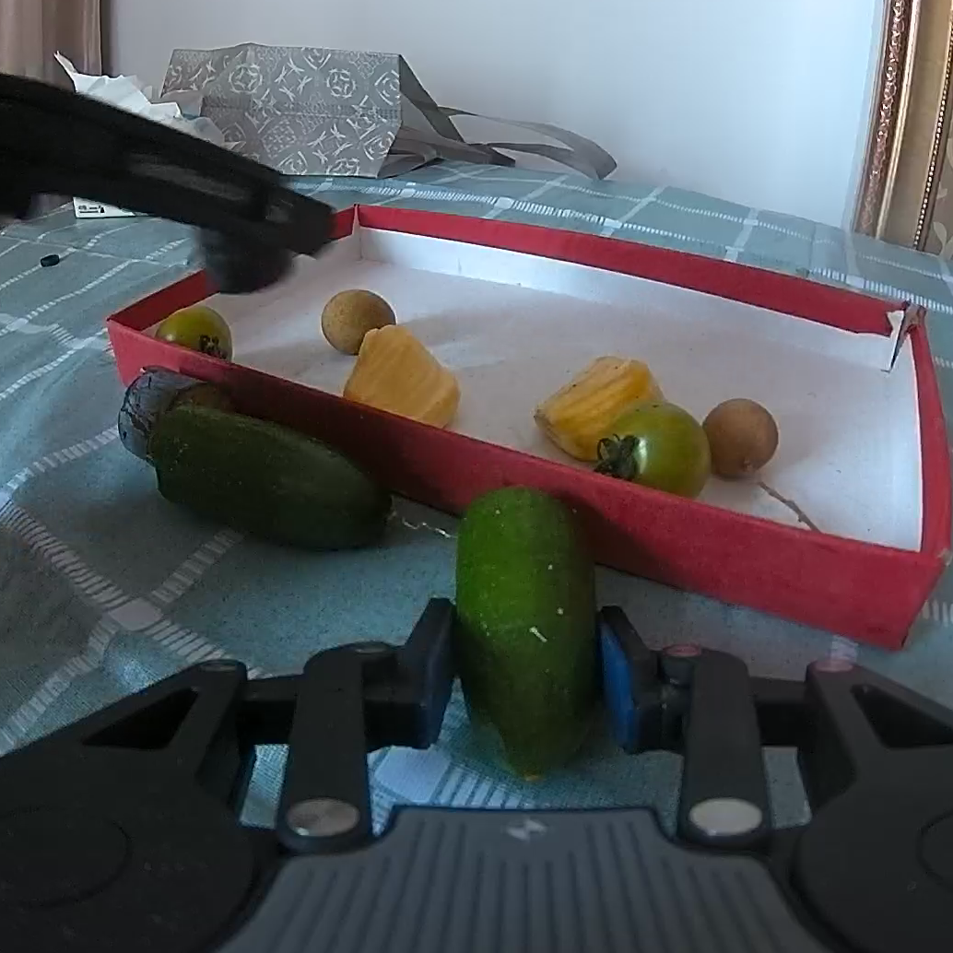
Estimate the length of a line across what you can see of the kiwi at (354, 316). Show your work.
Physical size ~ 2.9 cm
Endpoints: (326, 340), (380, 296)
Size in pixels = sqrt((380 - 326)**2 + (340 - 296)**2) = 70 px
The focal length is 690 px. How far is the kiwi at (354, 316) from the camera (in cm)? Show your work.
Depth = focal length * physical size / size in pixels = 690 * 2.9 / 70 = 28.6 cm
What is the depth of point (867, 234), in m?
0.611
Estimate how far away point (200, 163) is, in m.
0.119
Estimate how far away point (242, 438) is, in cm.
18.7
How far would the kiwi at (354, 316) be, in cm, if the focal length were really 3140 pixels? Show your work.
Depth = focal length * physical size / size in pixels = 3140 * 2.9 / 70 = 130.1 cm
